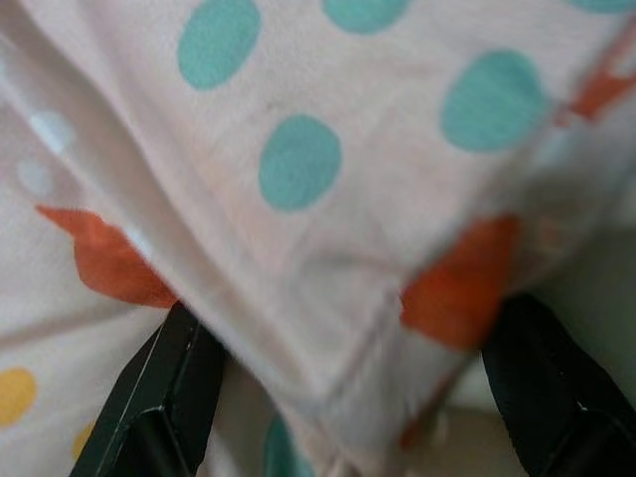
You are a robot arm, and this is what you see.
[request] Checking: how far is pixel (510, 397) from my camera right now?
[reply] Pixel (510, 397) sits about 3.2 in away.
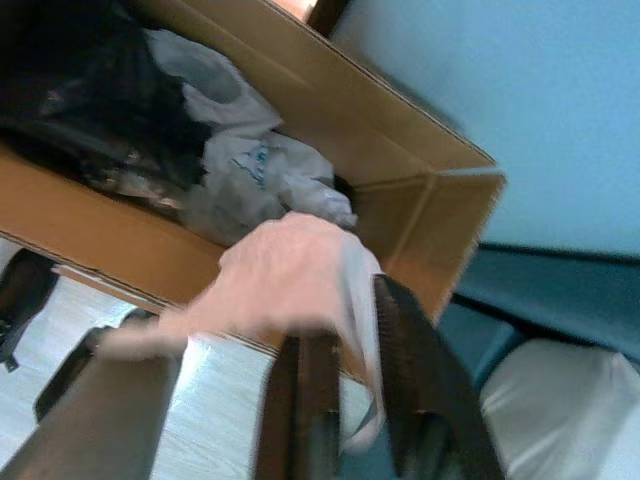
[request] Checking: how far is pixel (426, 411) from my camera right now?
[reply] Pixel (426, 411) sits about 2.5 in away.
